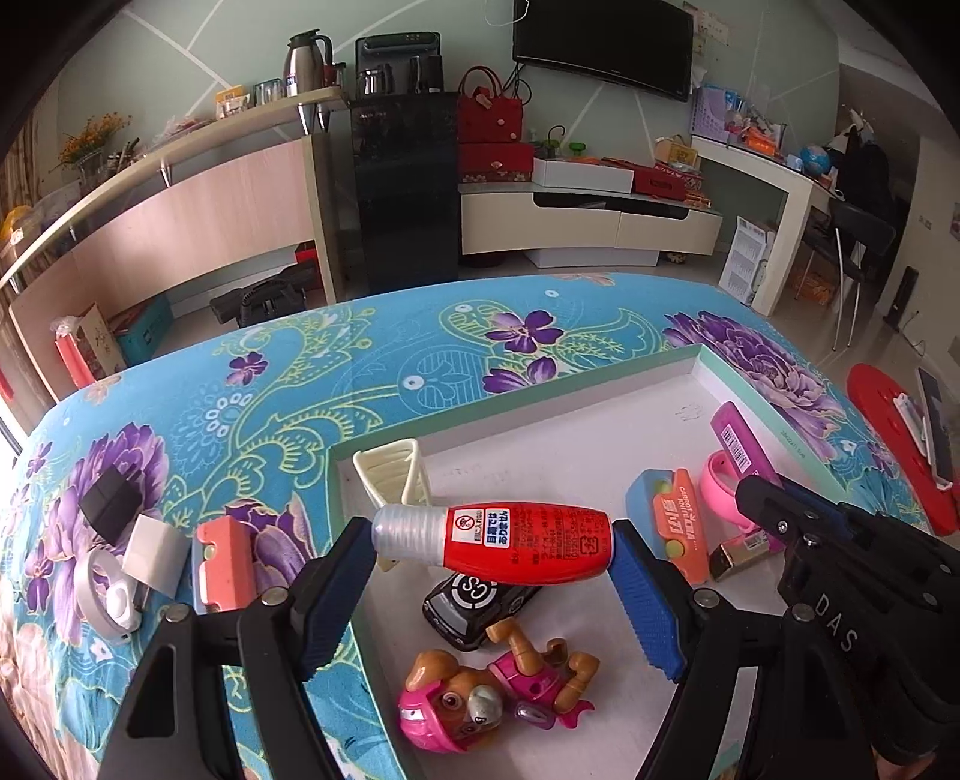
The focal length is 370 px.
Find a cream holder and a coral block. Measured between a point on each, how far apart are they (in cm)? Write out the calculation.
Cream holder: at (396, 474), depth ≈ 15.5 cm
Coral block: at (222, 561), depth ≈ 14.7 cm
Gap across the image ≈ 11.2 cm
Depth gap = 15.5 - 14.7 = 0.8 cm
Total distance = sqrt(gap across the image^2 + depth gap^2) = sqrt(11.2^2 + 0.8^2) = 11.2 cm
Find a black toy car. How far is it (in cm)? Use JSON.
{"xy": [474, 606], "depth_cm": 13.2}
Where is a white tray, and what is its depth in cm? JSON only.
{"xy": [570, 456], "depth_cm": 21.9}
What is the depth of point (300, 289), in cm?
105.4
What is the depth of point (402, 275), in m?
1.147
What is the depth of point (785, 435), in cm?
20.3
